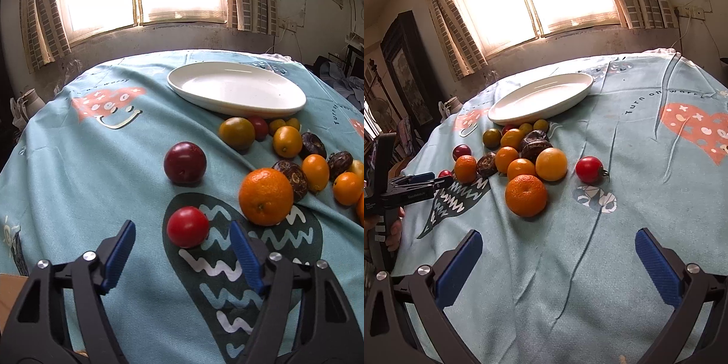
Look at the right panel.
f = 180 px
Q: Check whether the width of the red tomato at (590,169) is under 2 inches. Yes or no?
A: Yes
